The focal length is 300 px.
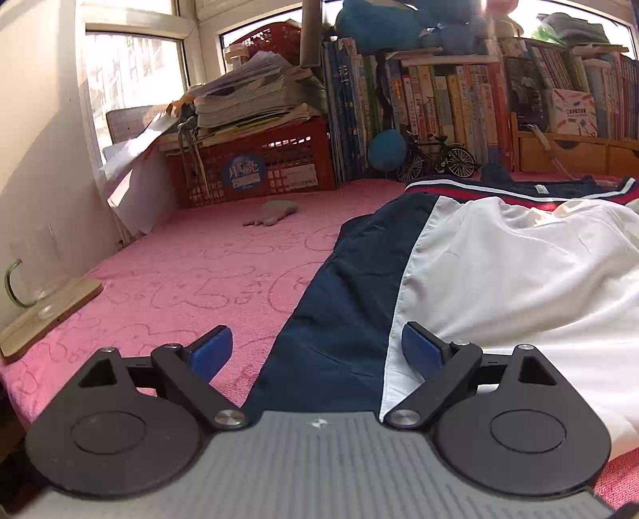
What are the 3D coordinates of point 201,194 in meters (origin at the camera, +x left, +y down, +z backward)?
(0.260, -0.143, -0.616)

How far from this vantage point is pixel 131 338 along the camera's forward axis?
203mm

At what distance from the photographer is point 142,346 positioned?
192 millimetres

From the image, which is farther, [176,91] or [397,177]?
[176,91]

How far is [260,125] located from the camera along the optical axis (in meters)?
0.455

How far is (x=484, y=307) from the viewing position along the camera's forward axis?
5.74 inches

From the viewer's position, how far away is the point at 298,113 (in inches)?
17.10

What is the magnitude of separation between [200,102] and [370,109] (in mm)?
343

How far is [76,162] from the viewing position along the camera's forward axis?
372 millimetres

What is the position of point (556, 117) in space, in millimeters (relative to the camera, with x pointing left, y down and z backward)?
(-467, -277, -396)

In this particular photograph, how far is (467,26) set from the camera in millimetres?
396

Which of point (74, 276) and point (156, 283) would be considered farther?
point (74, 276)

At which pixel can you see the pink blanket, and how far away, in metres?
(208, 280), 0.280 metres

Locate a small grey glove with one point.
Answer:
(274,212)

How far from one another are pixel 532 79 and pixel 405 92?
0.954 ft

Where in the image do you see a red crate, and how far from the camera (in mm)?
(256, 164), 567 mm

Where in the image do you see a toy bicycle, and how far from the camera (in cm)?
(439,158), 51.1 cm

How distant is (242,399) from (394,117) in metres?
0.533

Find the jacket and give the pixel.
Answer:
(491, 272)

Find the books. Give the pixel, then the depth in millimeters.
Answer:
(439, 92), 488 millimeters

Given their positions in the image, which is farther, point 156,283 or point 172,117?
point 172,117

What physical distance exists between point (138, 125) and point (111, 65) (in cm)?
17.1

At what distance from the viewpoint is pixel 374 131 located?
509 mm
